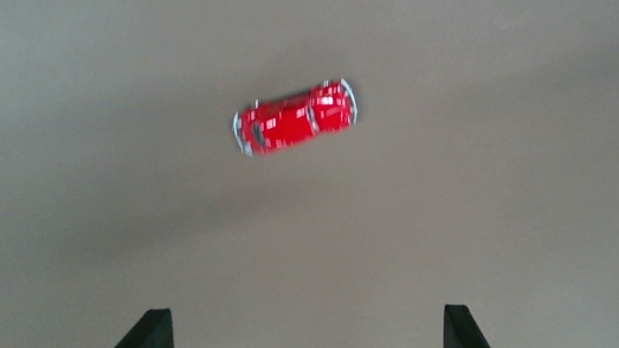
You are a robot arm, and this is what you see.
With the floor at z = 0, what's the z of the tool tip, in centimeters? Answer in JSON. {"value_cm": 30.0}
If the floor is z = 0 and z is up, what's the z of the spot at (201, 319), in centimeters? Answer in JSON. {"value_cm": 0.0}
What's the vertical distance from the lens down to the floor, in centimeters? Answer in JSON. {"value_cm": 43.8}
